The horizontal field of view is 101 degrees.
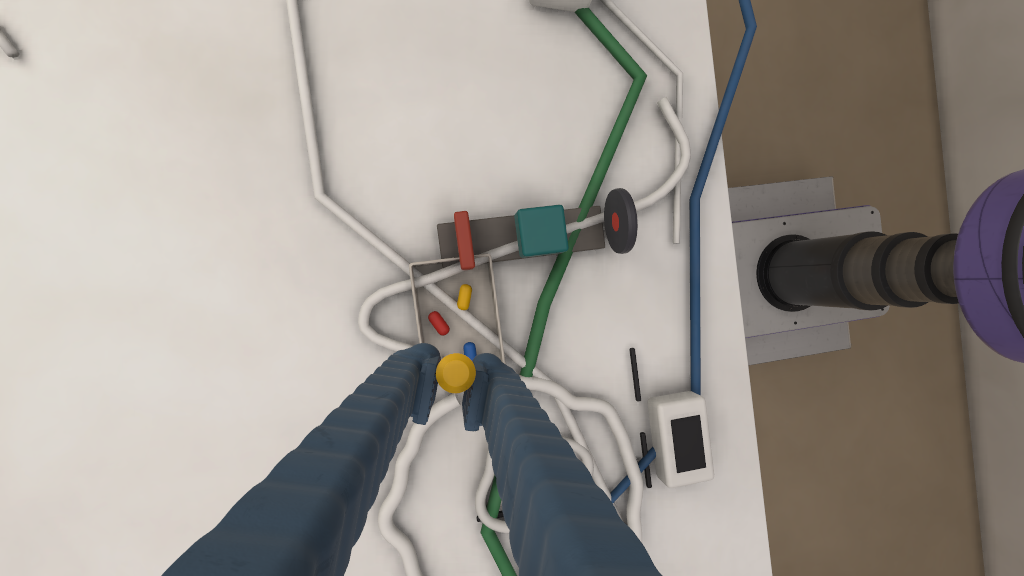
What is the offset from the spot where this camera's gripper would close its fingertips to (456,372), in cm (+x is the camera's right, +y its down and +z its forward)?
(1.0, -1.8, -4.9)

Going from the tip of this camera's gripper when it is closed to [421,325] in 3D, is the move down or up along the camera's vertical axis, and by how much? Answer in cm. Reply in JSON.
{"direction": "up", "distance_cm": 2.5}

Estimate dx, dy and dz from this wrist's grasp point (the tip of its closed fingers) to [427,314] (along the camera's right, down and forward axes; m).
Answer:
(-0.054, -0.037, 0.186)

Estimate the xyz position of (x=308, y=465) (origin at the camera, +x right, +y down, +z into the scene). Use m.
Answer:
(-0.053, 0.046, 0.110)

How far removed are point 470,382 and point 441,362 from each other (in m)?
0.02

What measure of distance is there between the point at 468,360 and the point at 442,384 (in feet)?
0.07

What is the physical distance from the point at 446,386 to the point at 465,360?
18 millimetres

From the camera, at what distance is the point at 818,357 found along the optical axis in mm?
1367

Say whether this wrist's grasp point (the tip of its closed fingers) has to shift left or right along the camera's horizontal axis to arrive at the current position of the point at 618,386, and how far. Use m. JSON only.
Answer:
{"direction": "right", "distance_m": 0.170}

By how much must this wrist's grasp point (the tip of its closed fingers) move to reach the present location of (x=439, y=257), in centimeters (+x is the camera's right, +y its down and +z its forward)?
(-4.1, -10.1, 19.0)

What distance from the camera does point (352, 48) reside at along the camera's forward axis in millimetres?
468

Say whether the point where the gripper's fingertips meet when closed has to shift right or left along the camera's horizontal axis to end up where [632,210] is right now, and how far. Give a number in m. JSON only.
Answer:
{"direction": "right", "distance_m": 0.162}

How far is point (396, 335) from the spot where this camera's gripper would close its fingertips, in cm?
20.6

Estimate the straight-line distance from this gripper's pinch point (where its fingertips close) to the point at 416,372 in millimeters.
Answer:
49

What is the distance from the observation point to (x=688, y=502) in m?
0.53

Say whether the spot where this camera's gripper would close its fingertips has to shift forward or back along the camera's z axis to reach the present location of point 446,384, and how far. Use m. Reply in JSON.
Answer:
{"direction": "back", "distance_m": 0.050}

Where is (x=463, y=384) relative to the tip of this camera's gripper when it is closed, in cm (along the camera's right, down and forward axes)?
(1.4, -1.1, -4.9)

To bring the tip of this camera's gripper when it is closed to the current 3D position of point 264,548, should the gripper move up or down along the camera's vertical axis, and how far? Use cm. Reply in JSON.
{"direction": "up", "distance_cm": 2.0}

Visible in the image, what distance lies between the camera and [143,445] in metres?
0.45

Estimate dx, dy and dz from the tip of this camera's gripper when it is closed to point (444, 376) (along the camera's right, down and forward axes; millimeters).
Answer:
(3, -16, -50)
